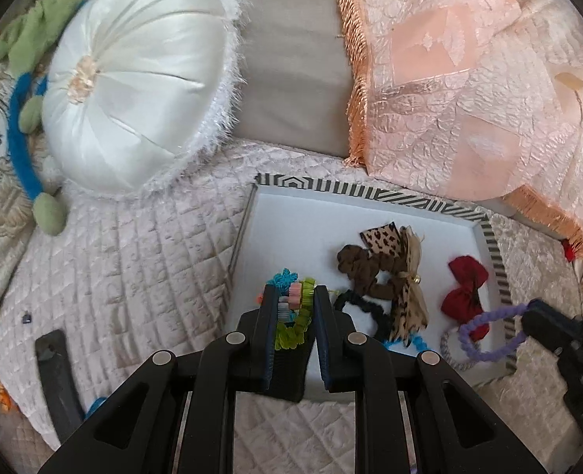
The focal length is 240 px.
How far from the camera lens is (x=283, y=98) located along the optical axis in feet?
1.092

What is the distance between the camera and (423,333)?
21.4 centimetres

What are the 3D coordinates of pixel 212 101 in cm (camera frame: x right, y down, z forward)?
(-9.2, -15.6, 23.7)

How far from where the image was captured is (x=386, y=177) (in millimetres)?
338

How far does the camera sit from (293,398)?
0.501 ft

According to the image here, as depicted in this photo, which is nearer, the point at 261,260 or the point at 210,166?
the point at 261,260

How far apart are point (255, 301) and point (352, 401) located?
136 mm

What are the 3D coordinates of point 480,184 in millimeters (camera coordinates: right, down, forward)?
(293, -81, 285)

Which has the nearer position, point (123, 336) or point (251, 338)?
point (251, 338)

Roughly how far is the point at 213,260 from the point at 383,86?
28.3 cm

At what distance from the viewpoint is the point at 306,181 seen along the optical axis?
0.277 meters

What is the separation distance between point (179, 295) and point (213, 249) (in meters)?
0.065

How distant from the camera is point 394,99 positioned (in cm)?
24.8

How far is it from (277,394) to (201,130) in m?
0.278

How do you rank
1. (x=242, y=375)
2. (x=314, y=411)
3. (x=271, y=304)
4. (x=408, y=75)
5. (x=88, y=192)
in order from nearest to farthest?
(x=242, y=375), (x=271, y=304), (x=314, y=411), (x=408, y=75), (x=88, y=192)

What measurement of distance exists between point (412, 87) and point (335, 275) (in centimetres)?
24.3

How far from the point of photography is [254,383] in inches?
2.63

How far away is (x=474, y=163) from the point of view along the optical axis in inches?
10.64

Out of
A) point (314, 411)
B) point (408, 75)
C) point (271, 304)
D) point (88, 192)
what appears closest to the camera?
point (271, 304)

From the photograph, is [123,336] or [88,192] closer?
[123,336]

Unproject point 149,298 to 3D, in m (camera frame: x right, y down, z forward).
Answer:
(-0.153, 0.066, 0.223)

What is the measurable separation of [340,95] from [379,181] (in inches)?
5.59

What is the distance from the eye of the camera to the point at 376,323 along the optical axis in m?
0.220
